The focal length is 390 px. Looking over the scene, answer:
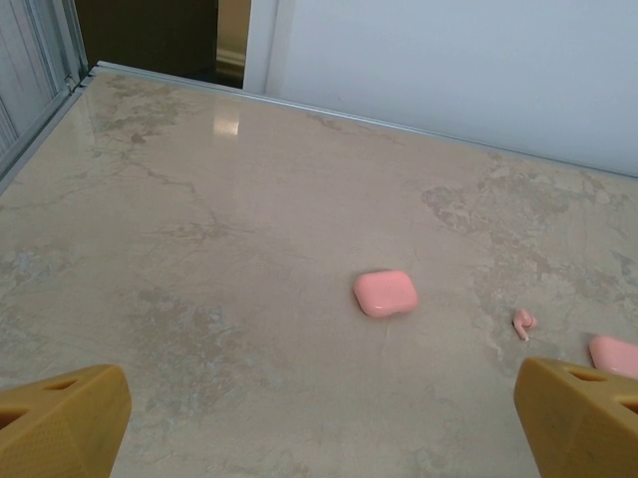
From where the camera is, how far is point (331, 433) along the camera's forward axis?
0.295m

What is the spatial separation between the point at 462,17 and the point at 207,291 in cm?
53.4

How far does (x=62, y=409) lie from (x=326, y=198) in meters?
0.408

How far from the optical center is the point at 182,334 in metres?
0.320

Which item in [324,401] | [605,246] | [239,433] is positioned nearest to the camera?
[239,433]

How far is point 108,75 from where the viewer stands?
531mm

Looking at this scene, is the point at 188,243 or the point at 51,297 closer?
the point at 51,297

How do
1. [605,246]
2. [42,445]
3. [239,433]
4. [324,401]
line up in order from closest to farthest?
1. [42,445]
2. [239,433]
3. [324,401]
4. [605,246]

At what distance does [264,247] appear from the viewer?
397 millimetres

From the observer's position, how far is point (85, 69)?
1.826 ft

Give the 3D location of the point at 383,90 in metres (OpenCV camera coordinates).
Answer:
(0.116, -0.249, 0.660)

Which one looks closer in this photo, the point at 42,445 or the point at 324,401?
the point at 42,445

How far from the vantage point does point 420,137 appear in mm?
601

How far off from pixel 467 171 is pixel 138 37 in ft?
4.064

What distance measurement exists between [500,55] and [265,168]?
0.429 m

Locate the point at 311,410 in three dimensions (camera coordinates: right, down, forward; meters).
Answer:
(-0.003, 0.137, 0.303)

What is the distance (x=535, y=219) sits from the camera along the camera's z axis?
530 mm

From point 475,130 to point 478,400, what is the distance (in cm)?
52.8

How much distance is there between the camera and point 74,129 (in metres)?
0.447

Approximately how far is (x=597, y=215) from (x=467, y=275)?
0.296 metres

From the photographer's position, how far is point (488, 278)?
438 mm

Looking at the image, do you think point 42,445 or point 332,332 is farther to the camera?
point 332,332

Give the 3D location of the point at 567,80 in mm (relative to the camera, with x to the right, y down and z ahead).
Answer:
(418, -259, 636)
